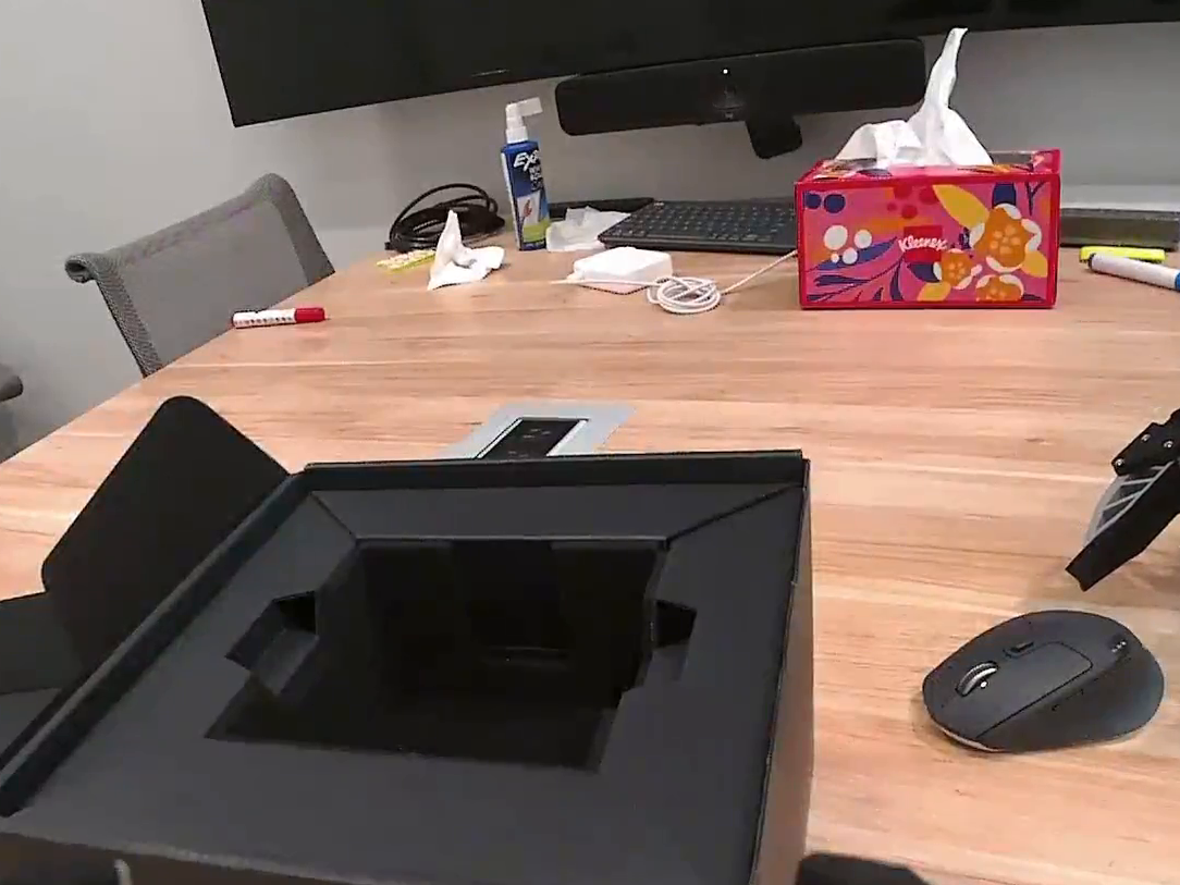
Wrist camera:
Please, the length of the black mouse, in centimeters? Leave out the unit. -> 10.4
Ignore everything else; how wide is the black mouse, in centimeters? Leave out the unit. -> 6.0
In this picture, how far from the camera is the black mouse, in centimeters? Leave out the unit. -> 42.9
